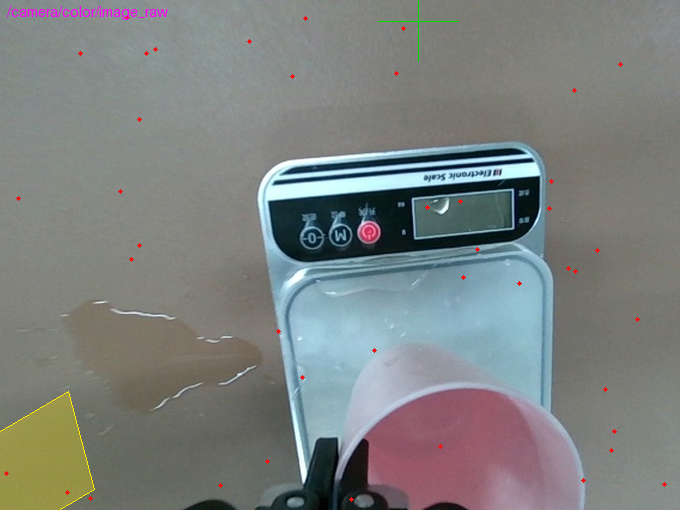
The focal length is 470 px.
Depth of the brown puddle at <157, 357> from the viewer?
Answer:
Roughly 0.266m
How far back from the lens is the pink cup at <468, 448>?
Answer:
Roughly 0.214m
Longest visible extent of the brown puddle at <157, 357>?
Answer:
Roughly 0.089m
